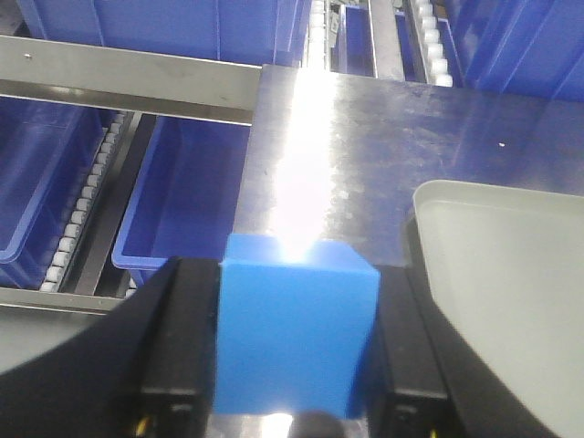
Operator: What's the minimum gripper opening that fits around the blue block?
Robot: 33 millimetres, roughly.
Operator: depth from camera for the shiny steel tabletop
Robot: About 432 millimetres from the camera.
